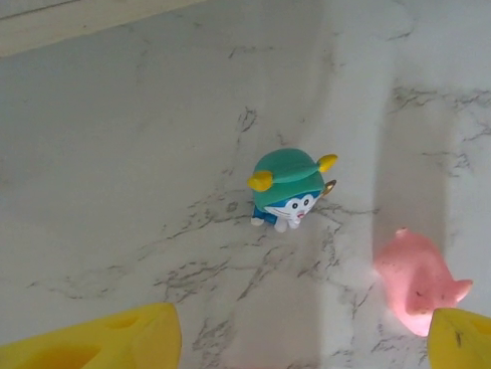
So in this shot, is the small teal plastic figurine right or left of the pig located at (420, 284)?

left

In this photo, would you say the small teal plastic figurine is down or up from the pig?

up

